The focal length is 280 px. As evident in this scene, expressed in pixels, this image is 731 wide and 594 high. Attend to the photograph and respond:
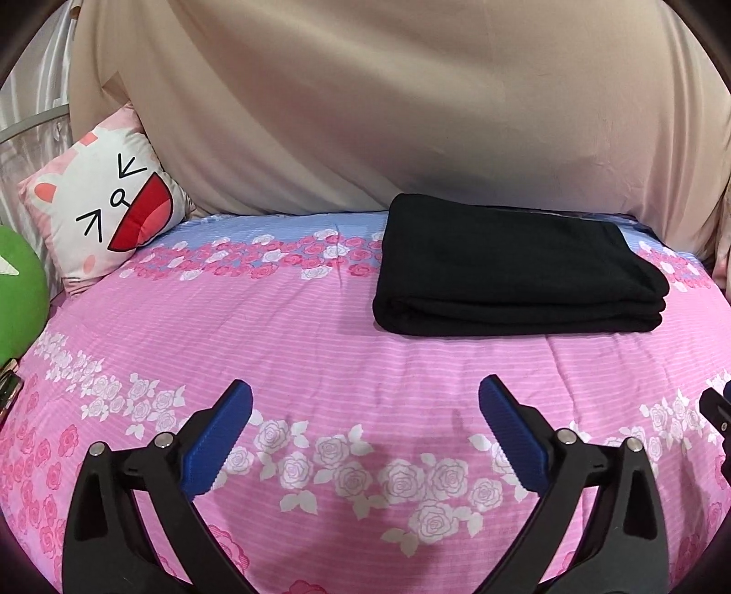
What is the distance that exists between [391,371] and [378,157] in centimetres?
29.8

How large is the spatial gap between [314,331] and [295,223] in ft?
0.93

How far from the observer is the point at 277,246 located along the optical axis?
0.39 metres

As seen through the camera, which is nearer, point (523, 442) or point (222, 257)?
point (523, 442)

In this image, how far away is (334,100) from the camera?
0.949 ft

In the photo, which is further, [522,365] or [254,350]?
[254,350]

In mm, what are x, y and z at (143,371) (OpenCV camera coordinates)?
(-205, 69, 194)

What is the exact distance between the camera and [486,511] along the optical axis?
101 millimetres

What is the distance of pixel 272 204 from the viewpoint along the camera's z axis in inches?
18.73

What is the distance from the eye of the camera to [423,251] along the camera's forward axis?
0.23m

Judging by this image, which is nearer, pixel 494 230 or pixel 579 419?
pixel 579 419

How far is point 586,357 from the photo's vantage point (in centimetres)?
17.2

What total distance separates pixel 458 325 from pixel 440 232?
0.324 feet

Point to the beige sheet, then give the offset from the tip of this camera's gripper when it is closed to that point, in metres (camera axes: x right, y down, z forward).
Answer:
[411,101], offset (0.057, -0.266, 0.138)

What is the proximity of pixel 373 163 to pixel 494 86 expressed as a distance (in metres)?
0.20

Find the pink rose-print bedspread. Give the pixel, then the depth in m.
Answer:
(320, 347), 0.214 m

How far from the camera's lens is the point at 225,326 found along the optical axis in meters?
0.24

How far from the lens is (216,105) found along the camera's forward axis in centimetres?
33.1

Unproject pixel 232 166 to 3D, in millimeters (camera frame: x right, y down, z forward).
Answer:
(-233, -231, 418)
